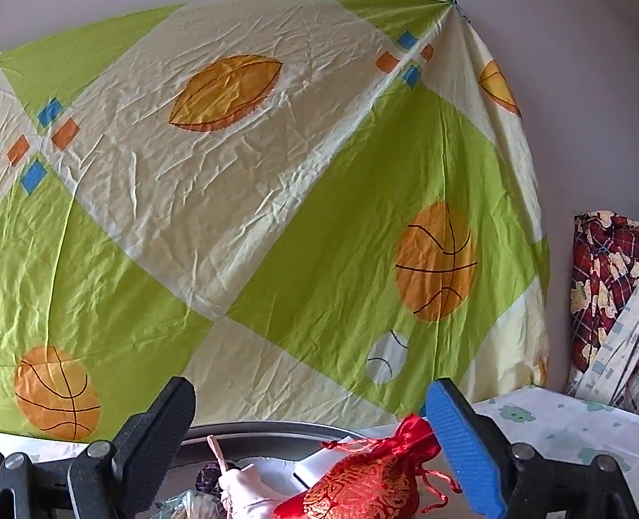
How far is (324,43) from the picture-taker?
1.400ft

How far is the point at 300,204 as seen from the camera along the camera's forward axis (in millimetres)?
392

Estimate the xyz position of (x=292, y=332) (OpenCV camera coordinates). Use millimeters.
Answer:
(-34, 92, 408)

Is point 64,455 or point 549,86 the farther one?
point 549,86

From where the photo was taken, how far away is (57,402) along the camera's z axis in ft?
1.012

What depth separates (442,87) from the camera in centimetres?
47.3

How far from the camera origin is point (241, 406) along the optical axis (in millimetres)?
390

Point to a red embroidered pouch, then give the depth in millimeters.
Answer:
(359, 500), 139 millimeters

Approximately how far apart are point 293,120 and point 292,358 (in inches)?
12.17

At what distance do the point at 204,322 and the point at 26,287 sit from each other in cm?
25.6

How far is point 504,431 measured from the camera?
13.02 inches

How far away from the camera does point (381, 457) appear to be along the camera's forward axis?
7.20 inches

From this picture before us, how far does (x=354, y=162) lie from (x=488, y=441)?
15.26 inches

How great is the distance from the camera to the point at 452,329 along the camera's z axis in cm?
44.3

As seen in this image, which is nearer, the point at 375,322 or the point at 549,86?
the point at 375,322

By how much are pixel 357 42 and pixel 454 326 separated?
0.461 m

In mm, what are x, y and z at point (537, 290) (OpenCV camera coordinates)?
(337, 40, 429)

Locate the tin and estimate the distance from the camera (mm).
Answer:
(262, 428), 312 mm
